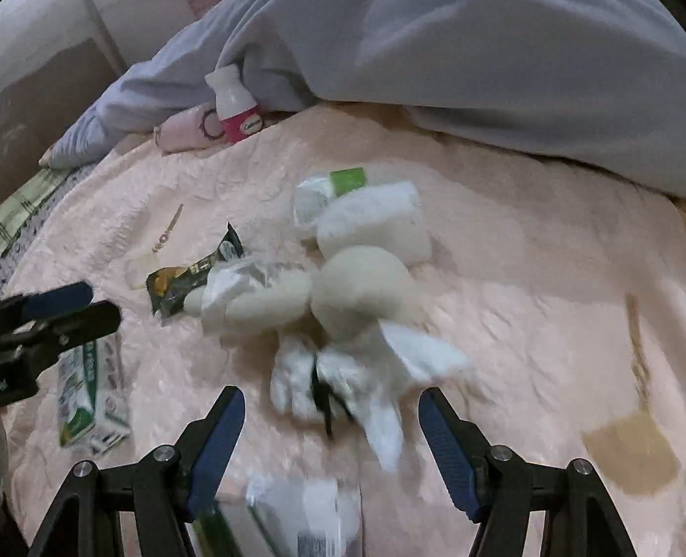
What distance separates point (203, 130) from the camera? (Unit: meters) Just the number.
0.336
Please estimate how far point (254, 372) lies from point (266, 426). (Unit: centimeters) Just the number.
3.2
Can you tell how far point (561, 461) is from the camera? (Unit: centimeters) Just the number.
8.6
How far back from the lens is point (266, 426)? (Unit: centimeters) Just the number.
13.8
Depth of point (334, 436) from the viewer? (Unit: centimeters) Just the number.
12.7
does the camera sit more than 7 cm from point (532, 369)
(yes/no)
yes
